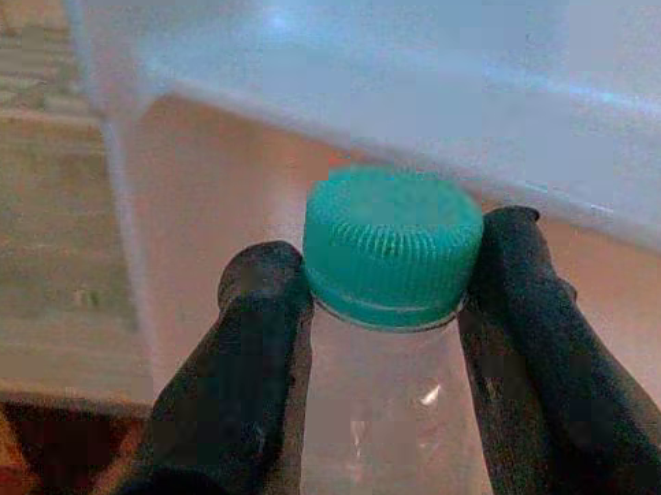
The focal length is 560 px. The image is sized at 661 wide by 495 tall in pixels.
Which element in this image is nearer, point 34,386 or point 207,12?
point 207,12

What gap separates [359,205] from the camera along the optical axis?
9.3 cm

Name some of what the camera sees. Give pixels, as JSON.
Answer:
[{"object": "bottle", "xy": [387, 369]}]

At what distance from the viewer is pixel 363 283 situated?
8.7 centimetres

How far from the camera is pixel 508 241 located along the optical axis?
8.8 centimetres

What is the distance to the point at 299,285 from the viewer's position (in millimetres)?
89

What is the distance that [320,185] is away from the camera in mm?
99

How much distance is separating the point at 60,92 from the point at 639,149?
481 mm

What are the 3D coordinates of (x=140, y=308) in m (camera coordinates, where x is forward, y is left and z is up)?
(0.253, 0.086, -0.028)

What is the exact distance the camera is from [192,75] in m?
0.185

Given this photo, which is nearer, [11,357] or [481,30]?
[481,30]

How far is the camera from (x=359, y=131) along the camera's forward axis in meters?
0.146

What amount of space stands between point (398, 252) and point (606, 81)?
11.4 cm

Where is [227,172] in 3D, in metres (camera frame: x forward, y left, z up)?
(0.242, 0.045, 0.033)

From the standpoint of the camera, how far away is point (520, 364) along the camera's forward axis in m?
0.068

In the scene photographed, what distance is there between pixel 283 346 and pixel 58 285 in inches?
23.25

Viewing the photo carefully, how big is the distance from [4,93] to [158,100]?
367 mm

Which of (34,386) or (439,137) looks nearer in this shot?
(439,137)
